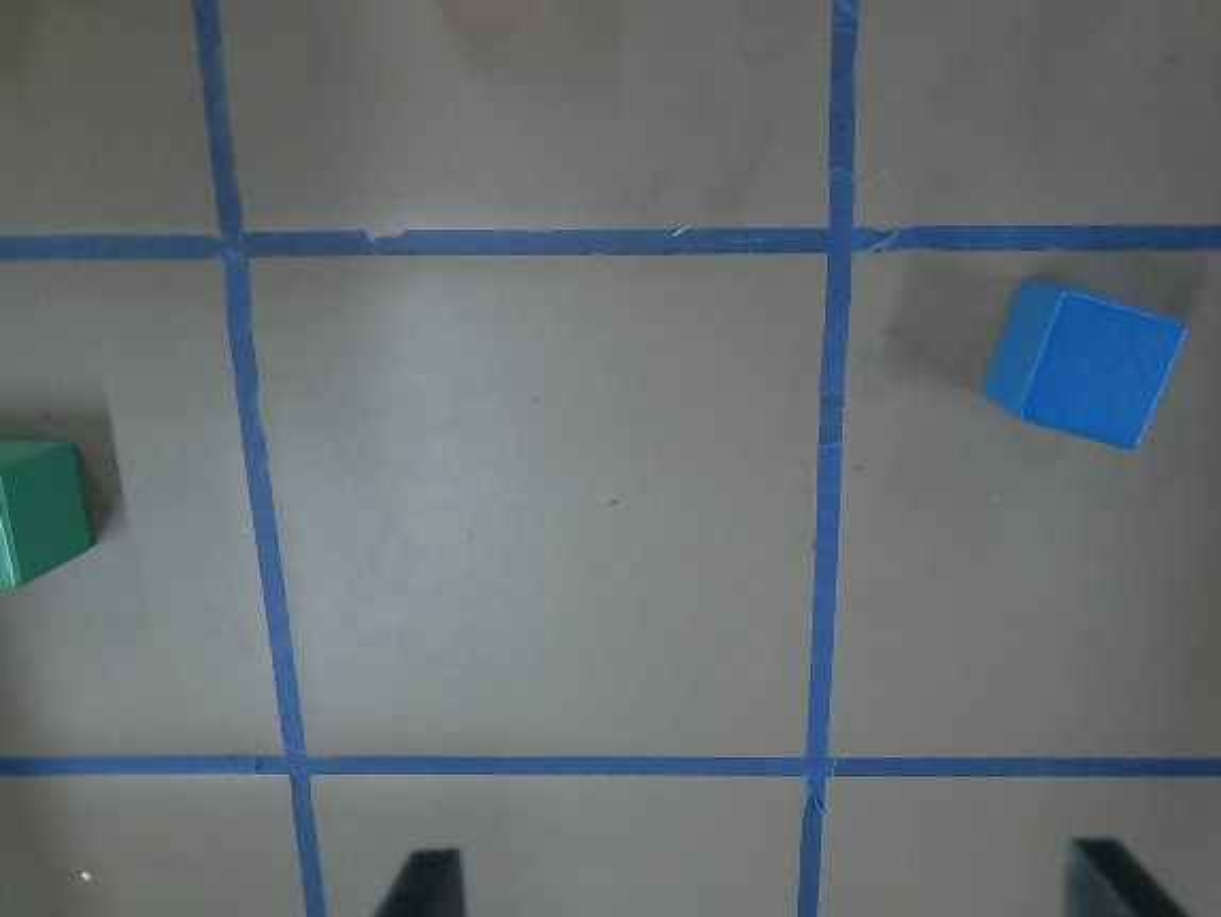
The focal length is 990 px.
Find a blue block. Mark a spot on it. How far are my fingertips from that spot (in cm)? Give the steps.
Where the fingertips would meet: pixel (757, 866), depth ≈ 16.0 cm
Blue block: pixel (1085, 360), depth ≈ 35.7 cm
Ahead = object depth − fingertip depth = 35.7 − 16.0 = 19.7 cm
Right of the fingertips ≈ 13.3 cm
Down from the fingertips ≈ -11.2 cm
Distance = √(ahead² + right² + down²) = √(19.7² + 13.3² + (-11.2)²) = 26.3 cm
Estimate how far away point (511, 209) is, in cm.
39.4
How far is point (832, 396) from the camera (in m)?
0.41
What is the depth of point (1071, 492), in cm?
42.5
